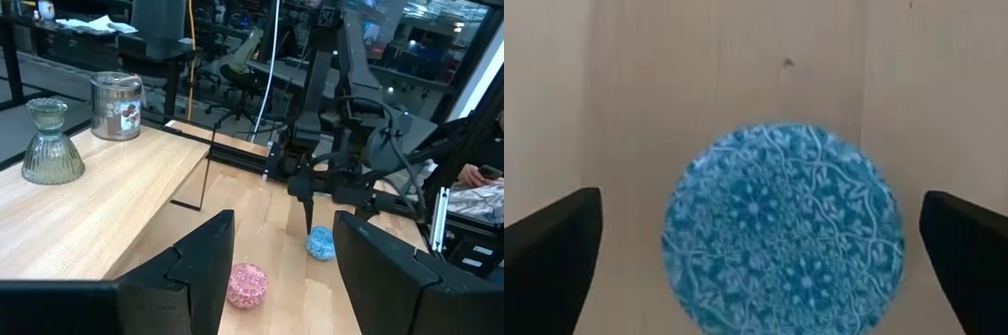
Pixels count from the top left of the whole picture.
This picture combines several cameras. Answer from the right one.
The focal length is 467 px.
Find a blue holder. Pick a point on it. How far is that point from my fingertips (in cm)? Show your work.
Where the fingertips would meet: pixel (767, 212), depth ~ 10.9 cm
Blue holder: pixel (783, 243), depth ~ 11.6 cm
Ahead = object depth - fingertip depth = 11.6 - 10.9 = 0.7 cm
Right of the fingertips ~ 0.5 cm
Down from the fingertips ~ 0.9 cm
Distance = sqrt(ahead**2 + right**2 + down**2) = sqrt(0.7**2 + 0.5**2 + 0.9**2) = 1.2 cm
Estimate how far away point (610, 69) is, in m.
0.162
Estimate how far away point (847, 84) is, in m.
0.153
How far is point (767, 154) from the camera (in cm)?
11.7
